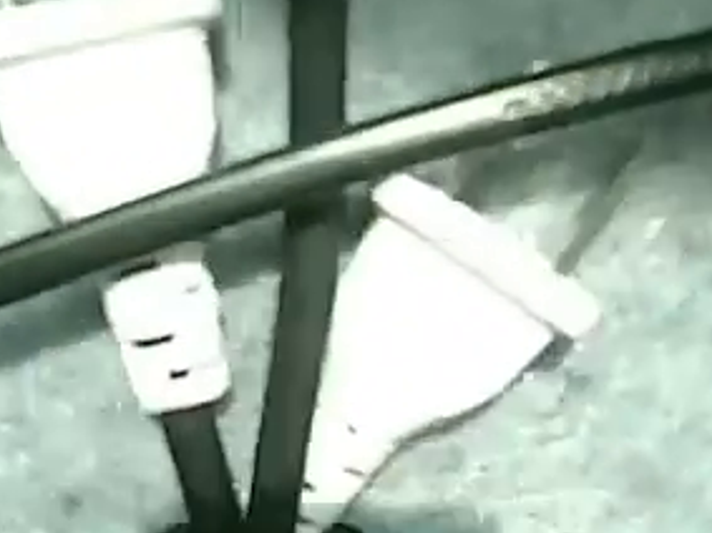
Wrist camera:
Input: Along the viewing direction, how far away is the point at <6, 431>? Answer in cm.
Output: The point at <6, 431> sits about 10.7 centimeters away.
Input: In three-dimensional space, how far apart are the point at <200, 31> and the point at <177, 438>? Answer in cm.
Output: Approximately 3.9 centimeters.
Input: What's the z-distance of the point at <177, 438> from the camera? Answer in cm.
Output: It's 11.0 centimeters away.
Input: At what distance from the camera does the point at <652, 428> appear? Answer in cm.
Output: 11.2 centimeters or so.
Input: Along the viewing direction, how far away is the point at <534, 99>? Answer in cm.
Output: 9.6 centimeters, roughly.
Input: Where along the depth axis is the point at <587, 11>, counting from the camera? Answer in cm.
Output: Close to 10.7 centimeters.
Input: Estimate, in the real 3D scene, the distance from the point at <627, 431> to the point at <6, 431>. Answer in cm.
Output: That's roughly 6.1 centimeters.
